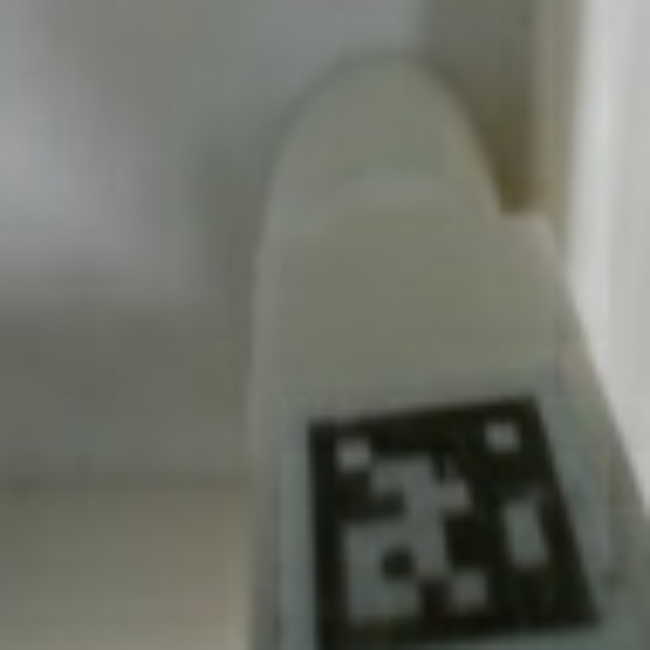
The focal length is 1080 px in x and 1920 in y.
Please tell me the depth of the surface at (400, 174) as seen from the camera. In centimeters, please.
12.3 cm
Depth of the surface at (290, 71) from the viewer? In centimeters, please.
14.1 cm
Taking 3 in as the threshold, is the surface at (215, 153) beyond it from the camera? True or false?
true
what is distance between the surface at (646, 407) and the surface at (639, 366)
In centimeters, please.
0.3 cm
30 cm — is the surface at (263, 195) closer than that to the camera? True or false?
true
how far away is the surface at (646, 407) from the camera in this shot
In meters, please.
0.124 m
